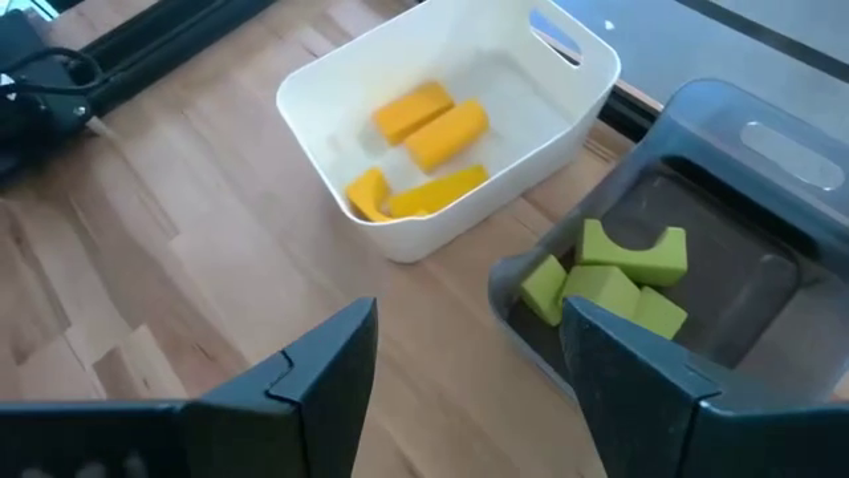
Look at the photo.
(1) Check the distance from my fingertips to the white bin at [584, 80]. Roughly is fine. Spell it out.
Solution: Twenty-five centimetres
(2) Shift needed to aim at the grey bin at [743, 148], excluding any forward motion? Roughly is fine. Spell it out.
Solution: Right eighteen centimetres, then up two centimetres
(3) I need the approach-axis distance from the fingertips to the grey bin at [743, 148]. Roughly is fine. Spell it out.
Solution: Seventeen centimetres
